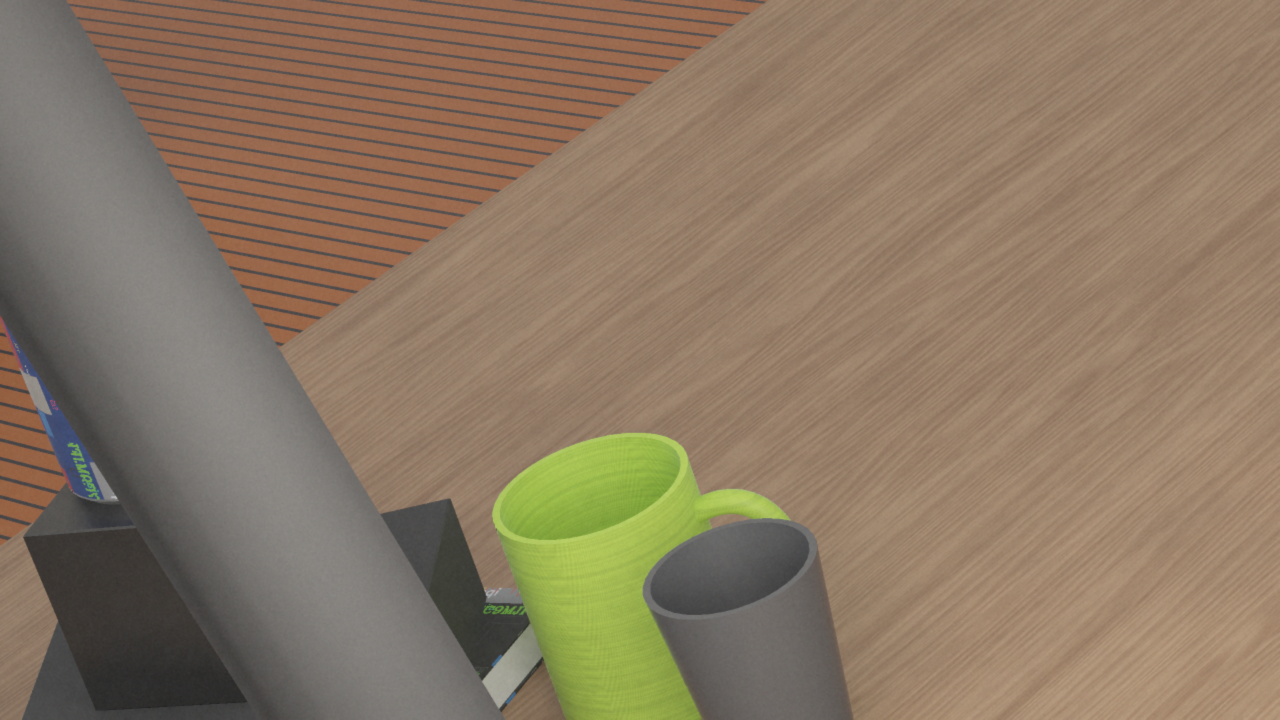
**What's the z-distance of the mug located at <601, 563> from the camera? A rough figure will do. Say it as you would aloud.**
One hundred eighty centimetres

**Tell me the distance from the viewpoint to pixel <418, 565>. A rough figure will do. Say it as you would aloud.**
One hundred eighty-seven centimetres

**What depth would a depth sensor at the camera report for pixel <225, 566>? A rough figure will do. Say it as you would aloud.**
One hundred forty-five centimetres

**camera to pixel <432, 279> distance pls
A rough figure will do. Say it as you would aloud.**
Two hundred twenty-eight centimetres

**the depth at pixel <652, 538>? A rough figure will do. Say it as you would aloud.**
One hundred eighty-one centimetres

**Depth reading at pixel <590, 677>? A rough figure will do. Say it as you would aloud.**
One hundred eighty-three centimetres

**How far does pixel <597, 540> lie from the point of view of this shot? A rough figure will do. Say it as you would aloud.**
One hundred eighty centimetres

